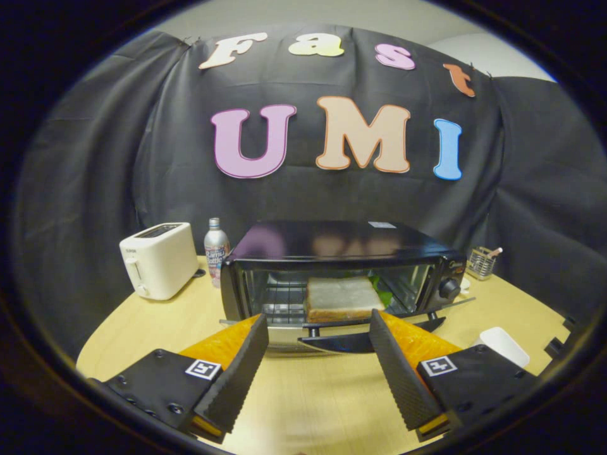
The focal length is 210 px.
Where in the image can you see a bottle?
(215, 250)

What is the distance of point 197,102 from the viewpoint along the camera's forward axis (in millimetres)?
605

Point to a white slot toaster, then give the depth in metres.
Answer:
(159, 258), 0.376 metres

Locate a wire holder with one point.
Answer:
[482, 261]

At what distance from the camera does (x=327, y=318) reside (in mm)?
264

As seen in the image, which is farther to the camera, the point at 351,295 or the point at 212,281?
the point at 212,281

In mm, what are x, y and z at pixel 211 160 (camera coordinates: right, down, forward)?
(-344, -286, 678)

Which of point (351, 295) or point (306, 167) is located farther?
point (306, 167)

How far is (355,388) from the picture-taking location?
7.64 inches

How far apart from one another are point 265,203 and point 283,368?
599 mm

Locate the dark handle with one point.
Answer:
(339,343)

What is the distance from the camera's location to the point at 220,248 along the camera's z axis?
0.46m

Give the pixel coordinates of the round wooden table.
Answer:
(318, 391)

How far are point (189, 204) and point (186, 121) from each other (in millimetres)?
394

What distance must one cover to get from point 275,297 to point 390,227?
0.28m

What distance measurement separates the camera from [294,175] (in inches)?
27.39

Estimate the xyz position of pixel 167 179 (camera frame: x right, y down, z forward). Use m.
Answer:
(-0.553, -0.227, 0.683)

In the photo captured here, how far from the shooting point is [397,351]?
0.08 metres

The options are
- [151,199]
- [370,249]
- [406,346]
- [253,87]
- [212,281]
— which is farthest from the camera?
[151,199]

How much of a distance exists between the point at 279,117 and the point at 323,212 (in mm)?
429

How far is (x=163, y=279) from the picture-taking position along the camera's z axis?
0.38 meters

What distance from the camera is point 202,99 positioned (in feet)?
1.98

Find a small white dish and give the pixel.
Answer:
(504, 345)
